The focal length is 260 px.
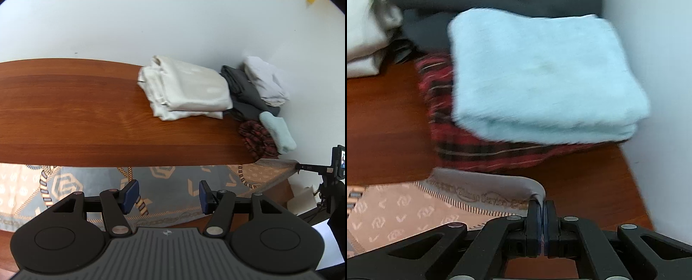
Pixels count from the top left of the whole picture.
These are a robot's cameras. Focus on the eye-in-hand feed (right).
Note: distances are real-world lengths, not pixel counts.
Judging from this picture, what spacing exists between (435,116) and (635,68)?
256 mm

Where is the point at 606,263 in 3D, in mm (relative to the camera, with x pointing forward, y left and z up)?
(64, -23, -33)

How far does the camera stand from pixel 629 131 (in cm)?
28.3

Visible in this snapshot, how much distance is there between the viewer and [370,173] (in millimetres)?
281

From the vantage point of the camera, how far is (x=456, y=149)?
247 mm

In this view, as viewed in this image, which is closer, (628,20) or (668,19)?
(668,19)

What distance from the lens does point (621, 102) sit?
243mm

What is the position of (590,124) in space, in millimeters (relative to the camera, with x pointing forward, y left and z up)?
(234, -64, 14)

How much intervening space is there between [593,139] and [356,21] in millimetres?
353

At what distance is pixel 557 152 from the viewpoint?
291 mm

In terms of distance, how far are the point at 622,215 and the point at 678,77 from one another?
181 mm

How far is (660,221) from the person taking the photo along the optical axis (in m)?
0.297

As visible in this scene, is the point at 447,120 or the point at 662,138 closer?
the point at 447,120

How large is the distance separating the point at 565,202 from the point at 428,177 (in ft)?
0.524

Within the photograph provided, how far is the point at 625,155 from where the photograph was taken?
0.359 metres

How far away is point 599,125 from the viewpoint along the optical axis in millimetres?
240

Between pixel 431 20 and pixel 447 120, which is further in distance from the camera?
pixel 431 20
